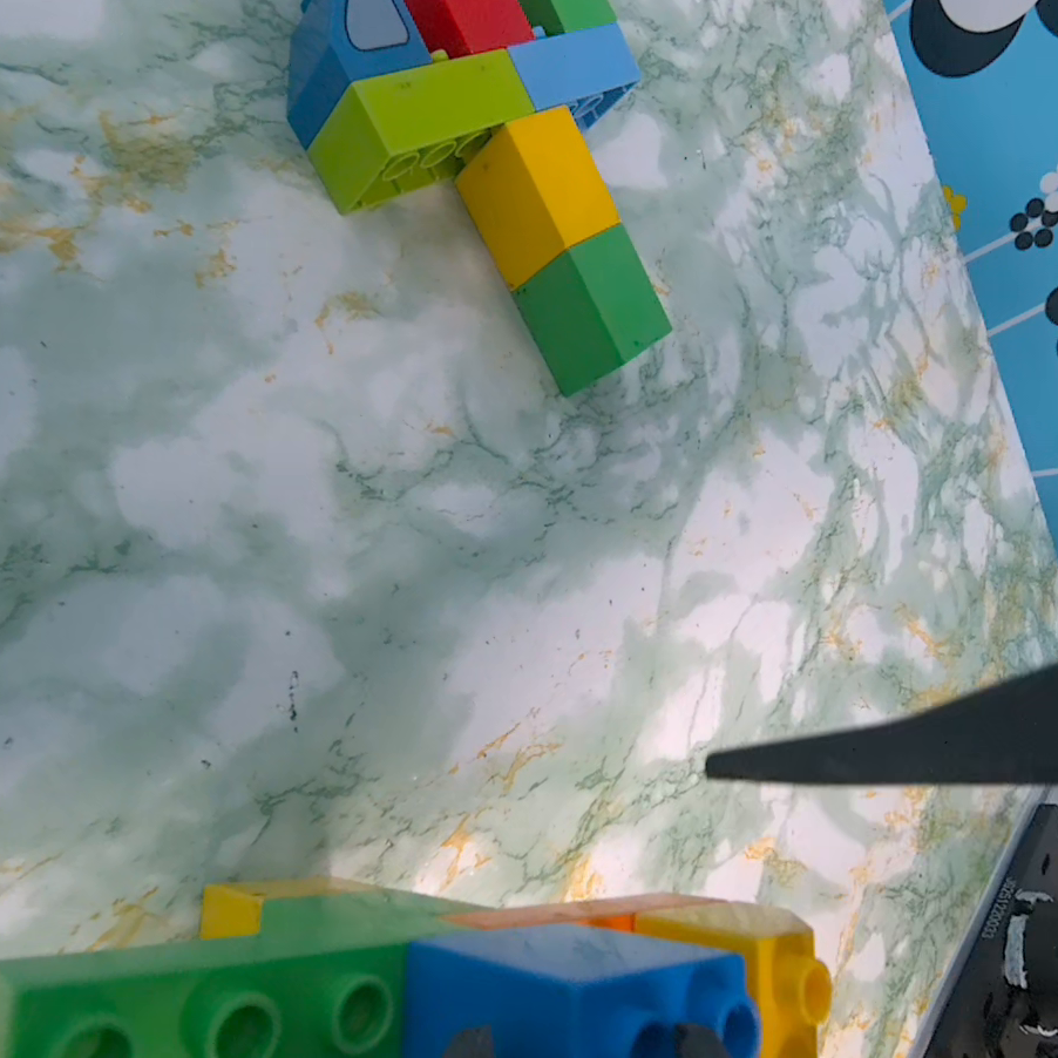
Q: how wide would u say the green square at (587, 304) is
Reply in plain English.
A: That'd be about 4.3 centimeters.
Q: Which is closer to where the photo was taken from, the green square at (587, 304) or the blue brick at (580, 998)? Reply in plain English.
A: The blue brick is closer to the camera.
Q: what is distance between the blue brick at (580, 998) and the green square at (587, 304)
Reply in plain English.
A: About 21.9 centimeters, straight-line.
